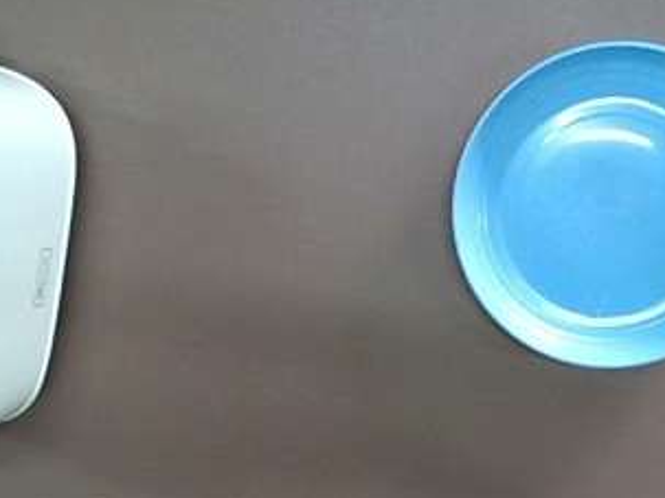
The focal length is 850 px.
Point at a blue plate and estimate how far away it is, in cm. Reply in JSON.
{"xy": [615, 191], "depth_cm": 53.7}
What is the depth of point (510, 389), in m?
0.57
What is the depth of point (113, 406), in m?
0.59
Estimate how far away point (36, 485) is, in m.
0.60
